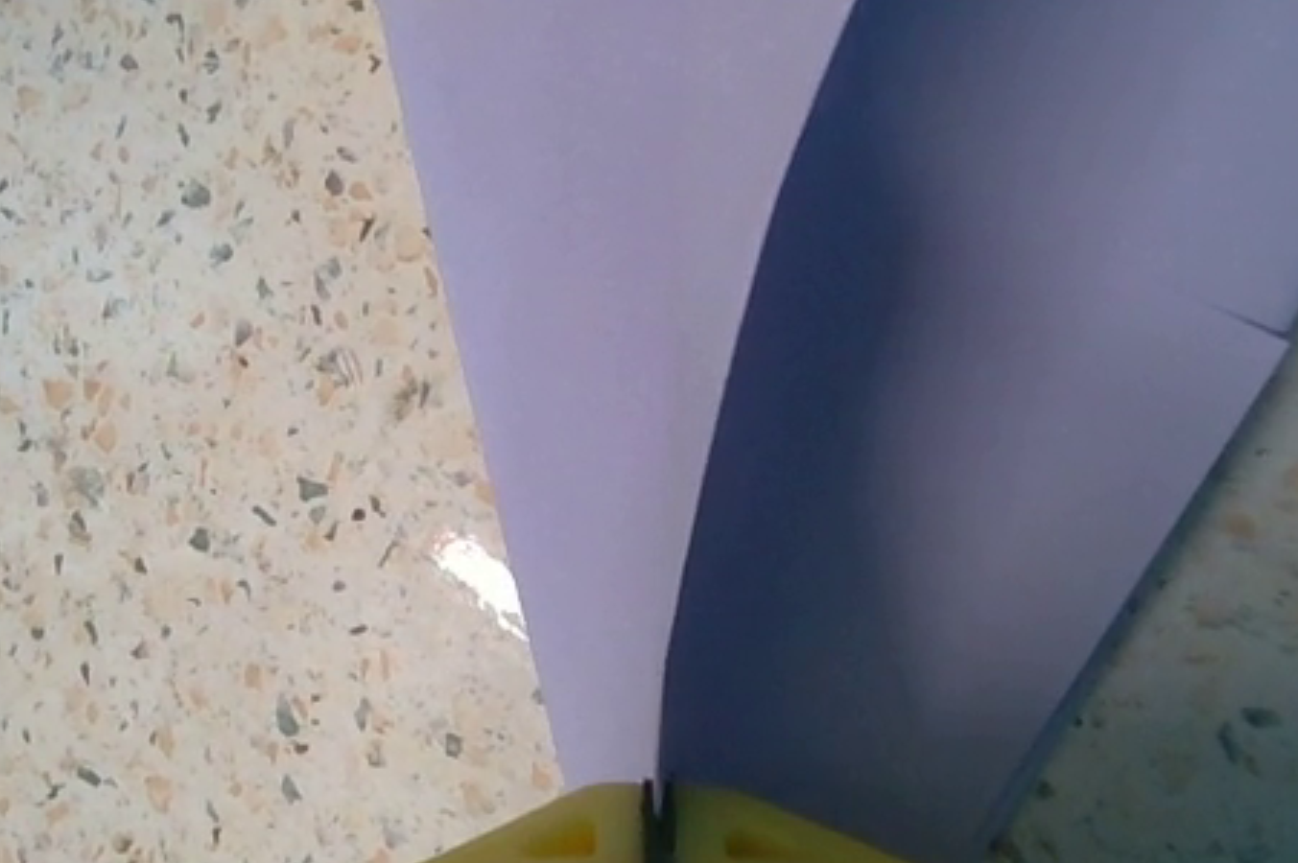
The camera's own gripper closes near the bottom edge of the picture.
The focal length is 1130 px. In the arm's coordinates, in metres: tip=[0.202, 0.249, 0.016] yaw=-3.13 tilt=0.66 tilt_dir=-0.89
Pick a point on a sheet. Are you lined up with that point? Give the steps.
Sheet: pixel (1077, 159)
Where the gripper would land if lowered straight down: (708, 816)
Gap right in the image ≈ 0.033 m
Gap up in the image ≈ 0.055 m
Image right, in the arm's axes = (cos(yaw), sin(yaw)) = (cos(-3.13), sin(-3.13)) = (-1.000, -0.012)
Image up, in the arm's axes = (-sin(yaw), cos(yaw)) = (0.012, -1.000)
Move = gap right × image right + gap up × image up = 0.033 × (-1.000, -0.012) + 0.055 × (0.012, -1.000) = (-0.032, -0.055) m
Target = tip + move = (0.202, 0.249) + (-0.032, -0.055) = (0.170, 0.194) m
Distance to move = √((-0.032)² + (-0.055)²) = 0.064 m
Lined up (within 0.02 m)? 0.064 ≥ 0.02, so no
